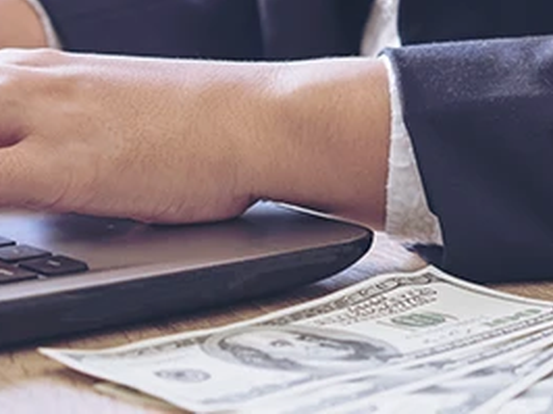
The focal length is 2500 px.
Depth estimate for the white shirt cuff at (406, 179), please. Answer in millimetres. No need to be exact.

933

